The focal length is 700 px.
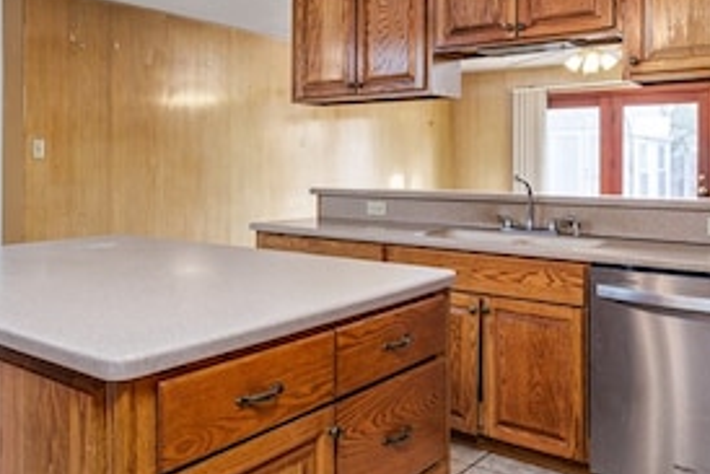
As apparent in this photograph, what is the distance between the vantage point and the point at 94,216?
4.26 meters

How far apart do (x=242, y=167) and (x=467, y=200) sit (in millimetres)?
2393

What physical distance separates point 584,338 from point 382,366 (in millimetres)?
1313

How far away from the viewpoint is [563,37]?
3047 mm

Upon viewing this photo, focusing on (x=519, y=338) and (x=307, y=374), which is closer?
(x=307, y=374)

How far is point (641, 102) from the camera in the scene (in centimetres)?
712

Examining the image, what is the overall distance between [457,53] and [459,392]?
4.97 ft

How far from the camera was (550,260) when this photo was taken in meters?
2.84

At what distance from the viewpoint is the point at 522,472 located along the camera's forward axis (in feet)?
9.83

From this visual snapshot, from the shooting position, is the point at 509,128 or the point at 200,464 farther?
the point at 509,128

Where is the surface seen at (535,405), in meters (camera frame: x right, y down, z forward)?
(0.65, 0.63, 2.97)

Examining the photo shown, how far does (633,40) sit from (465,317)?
1277 mm

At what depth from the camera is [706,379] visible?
2640mm

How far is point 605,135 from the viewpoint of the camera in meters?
7.34

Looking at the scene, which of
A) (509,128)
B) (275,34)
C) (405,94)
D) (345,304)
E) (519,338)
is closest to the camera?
(345,304)

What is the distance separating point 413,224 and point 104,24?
2316 mm

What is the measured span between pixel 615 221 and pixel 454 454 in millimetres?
1206

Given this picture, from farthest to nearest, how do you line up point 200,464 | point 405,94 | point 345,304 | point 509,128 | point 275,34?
1. point 509,128
2. point 275,34
3. point 405,94
4. point 345,304
5. point 200,464

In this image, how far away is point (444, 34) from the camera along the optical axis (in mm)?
3339

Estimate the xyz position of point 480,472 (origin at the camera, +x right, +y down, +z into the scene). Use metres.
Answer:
(0.45, 0.89, 2.96)

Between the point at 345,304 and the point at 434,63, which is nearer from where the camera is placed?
the point at 345,304

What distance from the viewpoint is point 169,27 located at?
4719 millimetres

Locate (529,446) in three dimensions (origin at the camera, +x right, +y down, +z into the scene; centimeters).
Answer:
(64, 80, 302)
